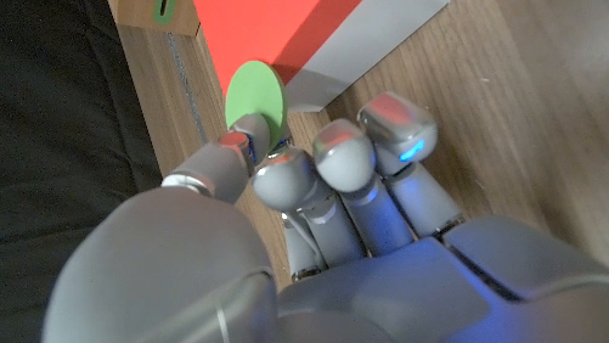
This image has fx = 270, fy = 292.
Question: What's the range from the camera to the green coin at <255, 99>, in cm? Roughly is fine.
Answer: About 13 cm.

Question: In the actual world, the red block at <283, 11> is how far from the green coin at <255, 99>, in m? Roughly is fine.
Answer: About 0.04 m.

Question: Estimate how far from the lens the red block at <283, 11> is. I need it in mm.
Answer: About 134 mm.

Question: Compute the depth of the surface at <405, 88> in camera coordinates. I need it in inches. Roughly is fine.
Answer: About 7 in.

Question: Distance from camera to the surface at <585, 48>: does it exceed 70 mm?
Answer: Yes.

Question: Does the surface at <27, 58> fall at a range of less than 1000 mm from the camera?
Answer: Yes.

